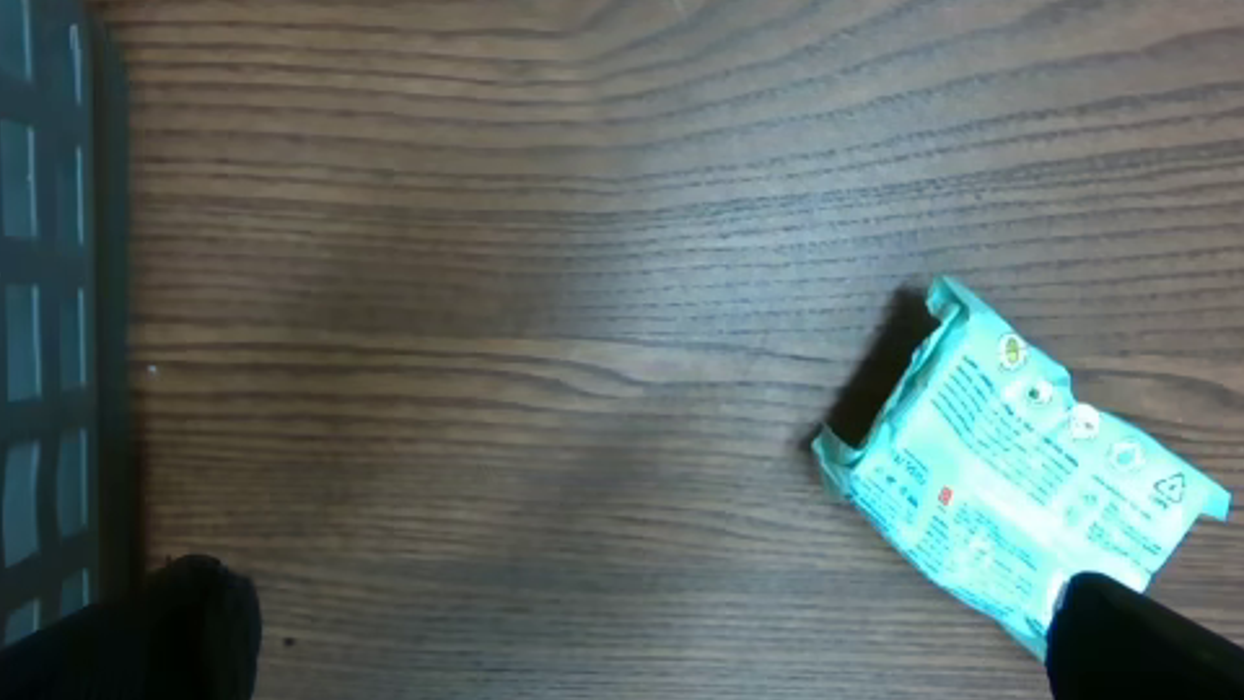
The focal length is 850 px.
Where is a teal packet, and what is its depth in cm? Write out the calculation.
Position in the image: (1014, 488)
Edge pixels: (938, 582), (1078, 402)
Apparent size = sqrt((1078 - 938)**2 + (582 - 402)**2) = 228 px
True size ~ 6.8 cm
Depth = focal length * true size / apparent size = 850 * 6.8 / 228 = 25.4 cm
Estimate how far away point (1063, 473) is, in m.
0.25
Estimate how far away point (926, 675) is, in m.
0.27
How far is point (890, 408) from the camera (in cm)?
23.7
